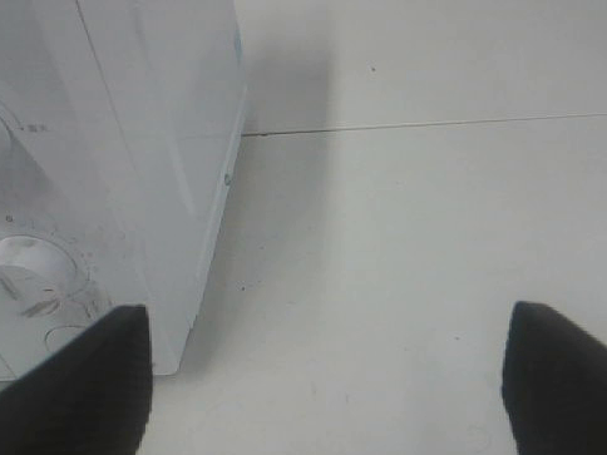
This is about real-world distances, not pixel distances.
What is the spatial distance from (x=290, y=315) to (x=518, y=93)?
31.7 cm

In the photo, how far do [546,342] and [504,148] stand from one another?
0.431 m

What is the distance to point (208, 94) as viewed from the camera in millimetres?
425

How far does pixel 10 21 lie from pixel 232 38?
30.3 centimetres

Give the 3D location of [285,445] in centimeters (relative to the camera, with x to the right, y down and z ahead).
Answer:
(-0.9, 11.3, 33.7)

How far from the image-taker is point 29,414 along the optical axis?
8.2 cm

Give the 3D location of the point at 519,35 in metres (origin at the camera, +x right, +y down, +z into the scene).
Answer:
(0.227, -0.201, 0.641)

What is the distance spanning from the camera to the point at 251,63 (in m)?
0.646

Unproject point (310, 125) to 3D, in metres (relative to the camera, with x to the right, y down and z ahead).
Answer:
(0.006, -0.091, 0.555)

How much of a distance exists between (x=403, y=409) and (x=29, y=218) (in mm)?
211

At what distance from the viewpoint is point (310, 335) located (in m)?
0.387

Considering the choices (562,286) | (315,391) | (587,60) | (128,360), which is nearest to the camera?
(128,360)

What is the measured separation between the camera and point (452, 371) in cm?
35.9

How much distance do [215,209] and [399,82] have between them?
0.257m

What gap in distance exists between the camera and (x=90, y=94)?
0.248 m

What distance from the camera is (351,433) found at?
0.338 m

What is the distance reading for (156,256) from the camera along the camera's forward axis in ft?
1.052

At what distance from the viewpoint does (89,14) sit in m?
0.246

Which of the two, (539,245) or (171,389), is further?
(539,245)

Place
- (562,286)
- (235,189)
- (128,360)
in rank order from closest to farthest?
(128,360) < (562,286) < (235,189)

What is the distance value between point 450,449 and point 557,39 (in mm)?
470

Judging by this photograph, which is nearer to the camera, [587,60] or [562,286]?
[562,286]

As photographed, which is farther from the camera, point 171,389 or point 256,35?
point 256,35
